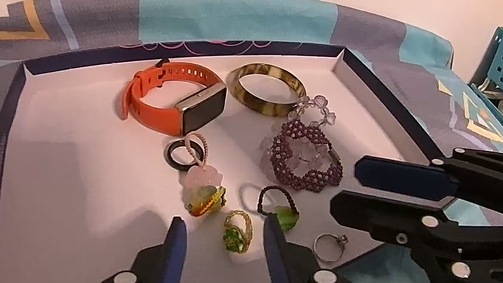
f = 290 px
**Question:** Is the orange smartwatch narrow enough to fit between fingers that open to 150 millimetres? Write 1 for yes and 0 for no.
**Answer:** 1

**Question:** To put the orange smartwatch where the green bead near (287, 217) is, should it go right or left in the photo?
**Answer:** Right.

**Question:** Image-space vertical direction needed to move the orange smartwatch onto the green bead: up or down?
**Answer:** Down.

